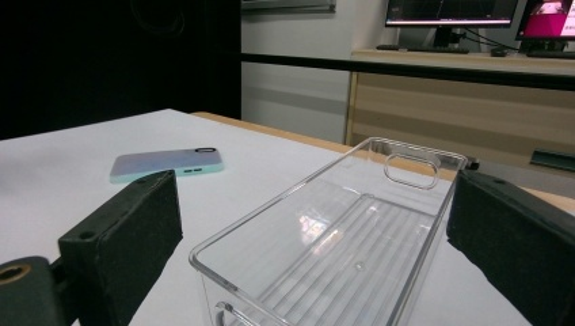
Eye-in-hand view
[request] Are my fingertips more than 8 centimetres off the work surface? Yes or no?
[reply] Yes.
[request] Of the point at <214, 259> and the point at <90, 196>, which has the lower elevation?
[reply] point at <90, 196>
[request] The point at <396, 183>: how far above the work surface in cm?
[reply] 2.3
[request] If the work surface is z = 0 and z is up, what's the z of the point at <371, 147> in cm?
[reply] 6.4
